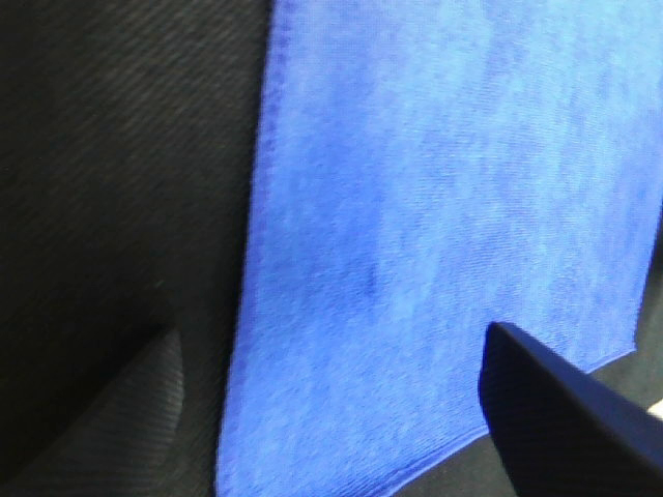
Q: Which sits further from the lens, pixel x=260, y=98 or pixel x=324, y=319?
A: pixel x=324, y=319
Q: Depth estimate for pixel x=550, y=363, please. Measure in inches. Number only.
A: 3.8
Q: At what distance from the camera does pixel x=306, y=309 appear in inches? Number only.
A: 5.8
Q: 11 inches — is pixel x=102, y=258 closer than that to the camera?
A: yes
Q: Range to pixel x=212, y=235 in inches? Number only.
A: 4.9
